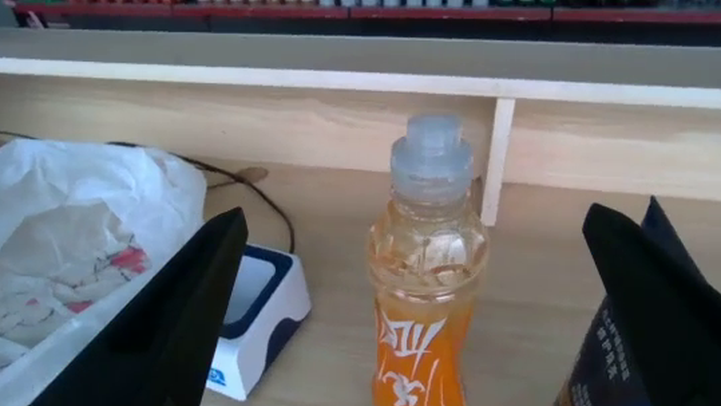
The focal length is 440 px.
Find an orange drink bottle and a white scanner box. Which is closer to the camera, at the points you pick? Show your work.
Orange drink bottle: pixel (427, 332), depth ≈ 24.5 cm
White scanner box: pixel (257, 319), depth ≈ 33.7 cm
Compare the depths: 24.5 < 33.7
Answer: orange drink bottle
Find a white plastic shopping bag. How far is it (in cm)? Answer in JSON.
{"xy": [54, 265], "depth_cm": 48.7}
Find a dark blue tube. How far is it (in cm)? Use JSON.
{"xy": [609, 393], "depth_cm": 22.2}
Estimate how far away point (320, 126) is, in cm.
61.4
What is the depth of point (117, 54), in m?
0.51
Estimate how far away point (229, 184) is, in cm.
61.6
